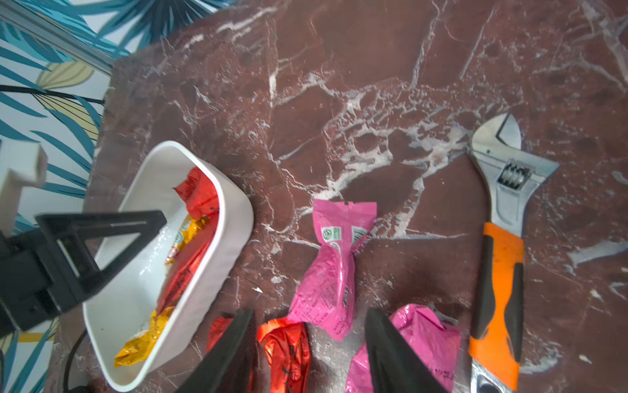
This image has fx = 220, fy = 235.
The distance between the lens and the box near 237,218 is 23.3 cm.
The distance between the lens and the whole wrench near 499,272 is 15.9 cm.
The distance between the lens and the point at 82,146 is 52.3 cm.
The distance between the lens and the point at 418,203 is 20.1 cm.
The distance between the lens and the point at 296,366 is 20.4 cm.
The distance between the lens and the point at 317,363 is 21.6 cm.
